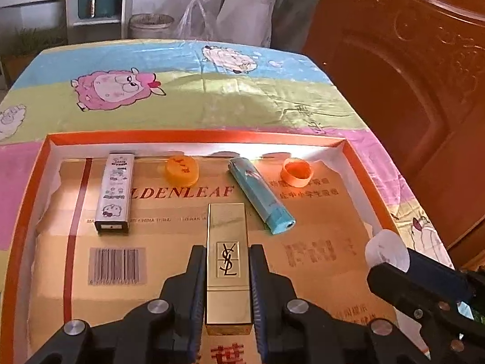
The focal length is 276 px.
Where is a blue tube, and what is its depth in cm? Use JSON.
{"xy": [261, 194], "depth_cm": 22.6}
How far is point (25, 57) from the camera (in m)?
1.17
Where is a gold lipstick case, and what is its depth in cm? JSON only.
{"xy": [226, 264], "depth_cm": 11.0}
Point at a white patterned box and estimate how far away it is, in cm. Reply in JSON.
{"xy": [115, 192], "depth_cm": 20.0}
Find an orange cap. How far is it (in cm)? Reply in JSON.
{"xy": [182, 171], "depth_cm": 23.1}
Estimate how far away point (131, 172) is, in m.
0.22
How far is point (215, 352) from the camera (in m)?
0.15
